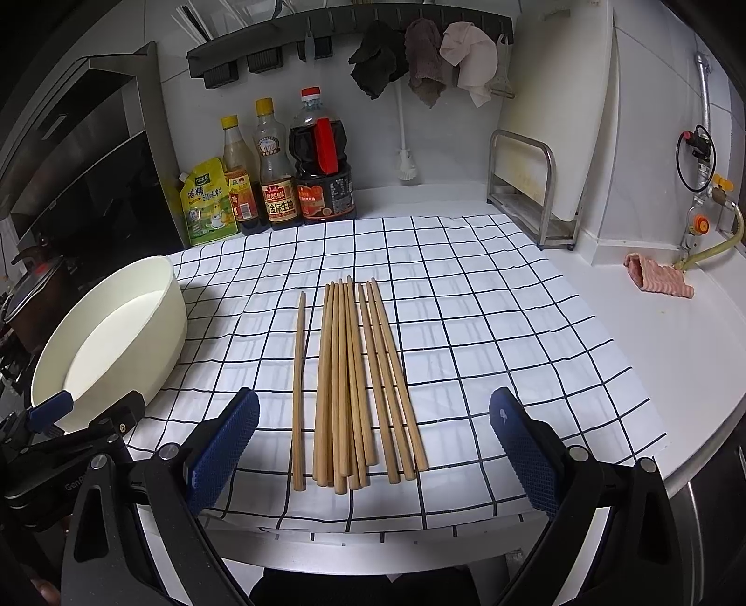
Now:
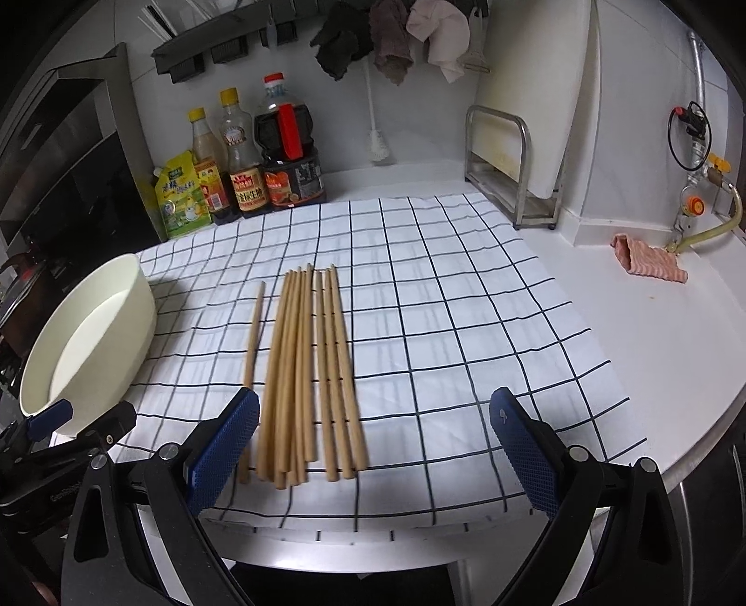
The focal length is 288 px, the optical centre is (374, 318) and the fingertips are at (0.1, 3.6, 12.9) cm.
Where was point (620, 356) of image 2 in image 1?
[638, 364]
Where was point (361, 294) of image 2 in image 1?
[404, 307]
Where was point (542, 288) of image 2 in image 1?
[568, 304]
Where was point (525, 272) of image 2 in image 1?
[553, 289]
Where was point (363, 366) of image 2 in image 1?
[414, 374]
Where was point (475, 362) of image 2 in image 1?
[516, 370]
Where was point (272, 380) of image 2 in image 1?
[325, 387]
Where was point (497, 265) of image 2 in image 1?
[527, 283]
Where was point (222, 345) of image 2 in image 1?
[265, 352]
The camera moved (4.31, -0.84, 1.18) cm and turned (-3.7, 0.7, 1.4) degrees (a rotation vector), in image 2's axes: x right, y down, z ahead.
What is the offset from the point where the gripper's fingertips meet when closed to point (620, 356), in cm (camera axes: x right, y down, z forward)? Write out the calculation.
Same point in image 1: (638, 364)
Lens distortion: too large to triangulate
Depth ≈ 21.3 cm
Right of the camera ≈ 25.3 cm
Down from the camera ≈ 3.9 cm
From the fingertips = (right, down, depth) − fingertips = (25.3, 3.9, 21.3) − (0.1, 3.6, 12.9) = (25.2, 0.3, 8.4) cm
Between the fingers? no
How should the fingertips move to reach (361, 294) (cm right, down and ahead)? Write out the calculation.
Same point in image 1: (404, 307)
Lens distortion: small
Corrected for the turn = (404, 307) rotated by (3.7, -0.7, -1.4) degrees = (400, 288)
Parallax in x = 400 − 361 = 39 px
Pixels from centre = 400 − 374 = 26 px
Depth = (focal length × move right − pixels from centre × move ahead) ÷ parallax = (288 × 4.31 − 26 × 1.18) ÷ 39 = (1241.28 − 30.68) ÷ 39 = 1210.6 ÷ 39 = 31.0 cm
Right of the camera = (x − centre x) × depth ÷ focal length = (361 − 374) × 31.0 ÷ 288 = -1.4 cm
Down from the camera = (y − centre y) × depth ÷ focal length = (294 − 318) × 31.0 ÷ 288 = -2.6 cm
From the fingertips = (right, down, depth) − fingertips = (-1.4, -2.6, 31.0) − (0.1, 3.6, 12.9) = (-1.5, -6.2, 18.1) cm
Between the fingers? no
